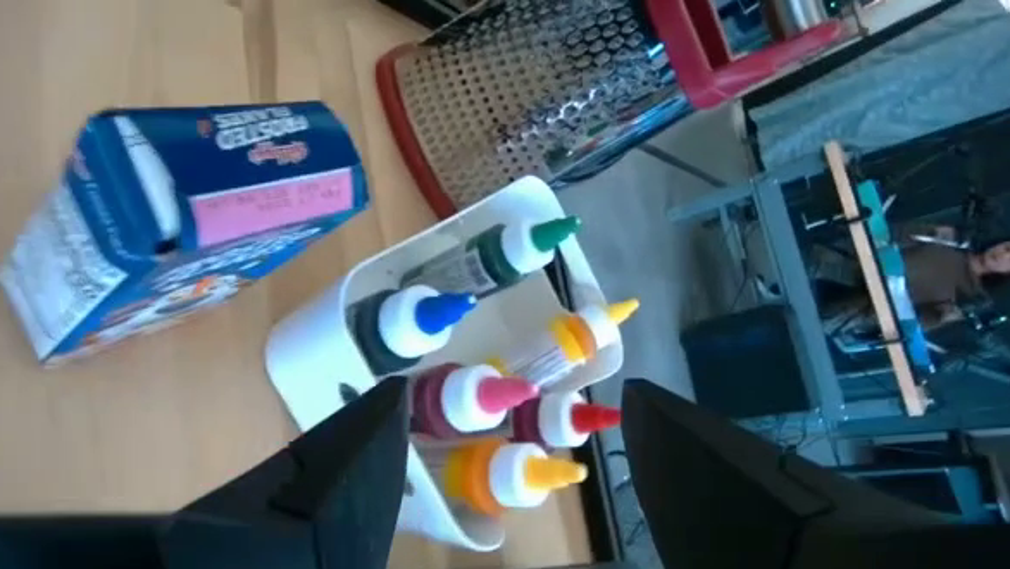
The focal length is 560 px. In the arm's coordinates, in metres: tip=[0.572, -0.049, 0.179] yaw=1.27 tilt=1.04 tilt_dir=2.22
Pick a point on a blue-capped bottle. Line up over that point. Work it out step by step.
Blue-capped bottle: at (405, 319)
Going straight down, the gripper lands at: (176, 482)
Offset right in the picture ~ 0.041 m
Offset up in the picture ~ 0.058 m
Picture right, in the arm's axes = (cos(yaw), sin(yaw)) = (cos(1.27), sin(1.27)) = (0.296, 0.955)
Picture up, in the arm's axes = (-sin(yaw), cos(yaw)) = (-0.955, 0.296)
Move = offset right * picture right + offset up * picture up = 0.041 * (0.296, 0.955) + 0.058 * (-0.955, 0.296) = (-0.043, 0.056) m
New position = tip + move = (0.572, -0.049) + (-0.043, 0.056) = (0.529, 0.007) m
Length of the move = sqrt((-0.043)**2 + 0.056**2) = 0.071 m
Lined up to begin with (within 0.02 m)? 0.071 >= 0.02, so no
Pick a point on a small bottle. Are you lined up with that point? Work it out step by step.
Small bottle: at (485, 266)
Going straight down, the gripper lands at: (176, 482)
Offset right in the picture ~ 0.110 m
Offset up in the picture ~ 0.117 m
Picture right, in the arm's axes = (cos(yaw), sin(yaw)) = (cos(1.27), sin(1.27)) = (0.296, 0.955)
Picture up, in the arm's axes = (-sin(yaw), cos(yaw)) = (-0.955, 0.296)
Move = offset right * picture right + offset up * picture up = 0.110 * (0.296, 0.955) + 0.117 * (-0.955, 0.296) = (-0.079, 0.140) m
New position = tip + move = (0.572, -0.049) + (-0.079, 0.140) = (0.493, 0.091) m
Length of the move = sqrt((-0.079)**2 + 0.140**2) = 0.161 m
Lined up (within 0.02 m)? 0.161 >= 0.02, so no
